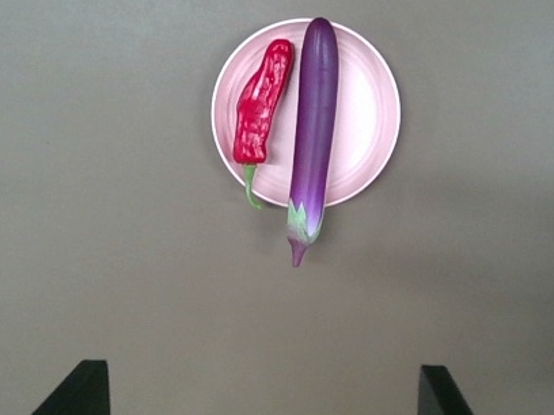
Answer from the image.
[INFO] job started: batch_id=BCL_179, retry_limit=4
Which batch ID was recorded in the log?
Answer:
The recorded batch ID is BCL_179.
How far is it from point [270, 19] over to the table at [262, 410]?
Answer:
They're about 46.3 cm apart.
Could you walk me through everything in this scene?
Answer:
A pink plate sits on a plain grey surface, holding a red chili pepper with a green stem and a long purple eggplant whose stem end hangs over the rim. Two dark gripper fingers poke in at the bottom corners of the view.
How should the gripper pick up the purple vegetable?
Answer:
Gently, around its middle.
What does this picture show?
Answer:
It shows a red pepper and a purple eggplant lying on a pink plate, seen from above with the tips of a gripper in view.
